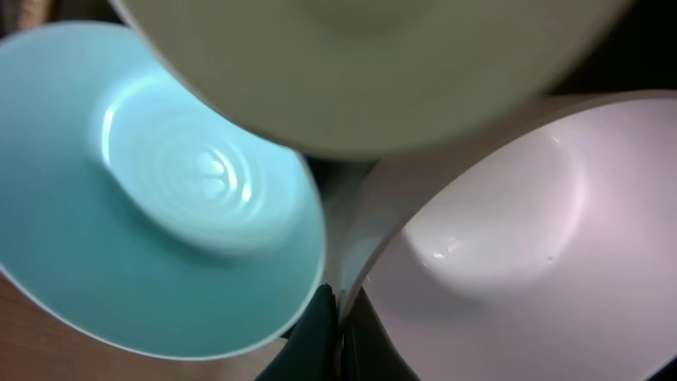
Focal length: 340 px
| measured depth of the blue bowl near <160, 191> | 15 centimetres |
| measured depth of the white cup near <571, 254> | 14 centimetres |
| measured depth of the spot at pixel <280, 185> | 15 centimetres |
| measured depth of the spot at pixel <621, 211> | 13 centimetres |
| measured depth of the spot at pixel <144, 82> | 13 centimetres |
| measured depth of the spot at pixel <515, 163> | 13 centimetres |
